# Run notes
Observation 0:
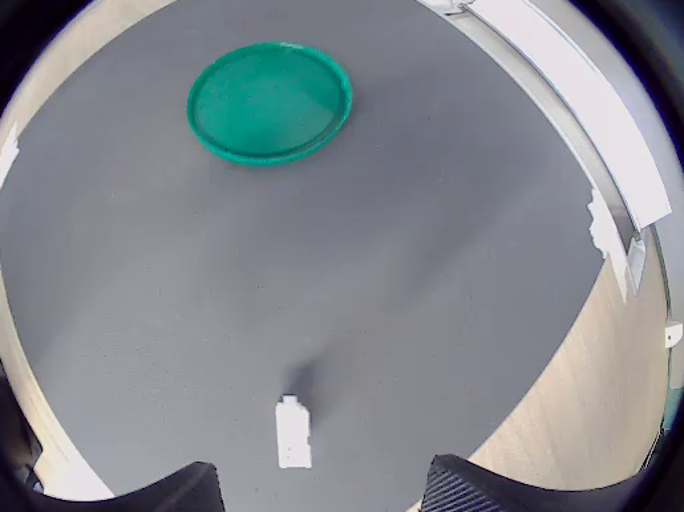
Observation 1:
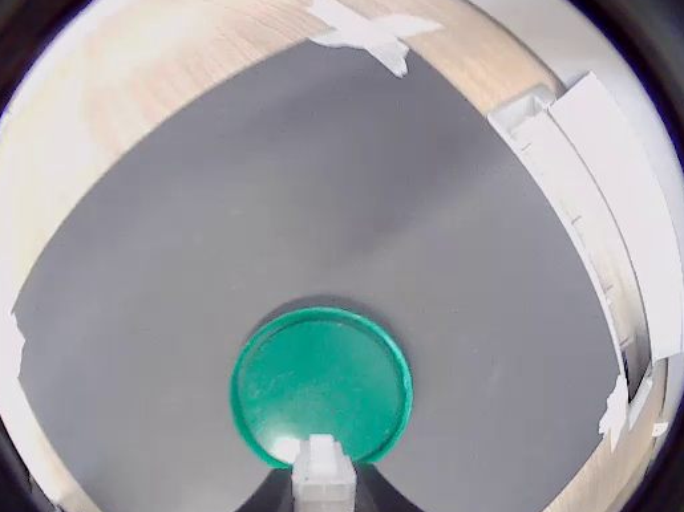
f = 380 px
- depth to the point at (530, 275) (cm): 19.1
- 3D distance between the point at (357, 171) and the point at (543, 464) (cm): 22.8
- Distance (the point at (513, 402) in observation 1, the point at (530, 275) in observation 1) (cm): 7.5
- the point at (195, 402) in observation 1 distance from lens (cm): 15.9
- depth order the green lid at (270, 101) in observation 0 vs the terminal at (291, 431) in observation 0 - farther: green lid
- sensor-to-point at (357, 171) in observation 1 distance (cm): 18.9
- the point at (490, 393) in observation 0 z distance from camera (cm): 16.8
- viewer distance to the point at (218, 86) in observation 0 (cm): 16.9
